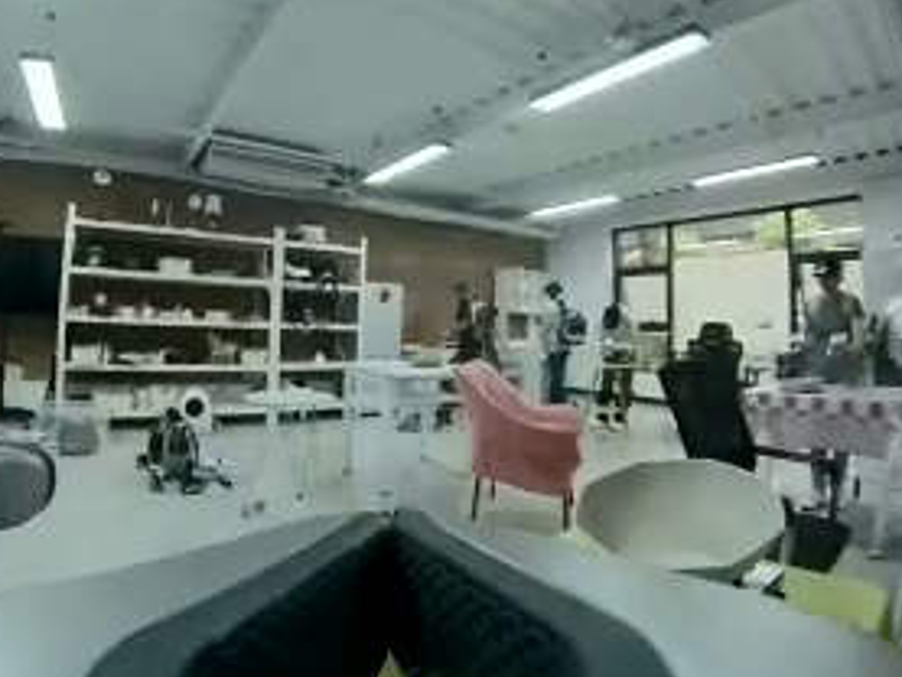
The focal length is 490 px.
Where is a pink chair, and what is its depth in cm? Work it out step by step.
Position in the image: (519, 431)
Endpoints: (470, 442), (581, 442)
Size in the image = 581 - 470 = 111 px
True size: about 57.3 cm
Distance = focal length * true size / size in the image = 490 * 57.3 / 111 = 252.9 cm
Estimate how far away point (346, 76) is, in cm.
359.5
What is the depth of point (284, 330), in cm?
498.0
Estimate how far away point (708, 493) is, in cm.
68.4
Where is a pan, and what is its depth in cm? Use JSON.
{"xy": [718, 515], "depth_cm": 64.9}
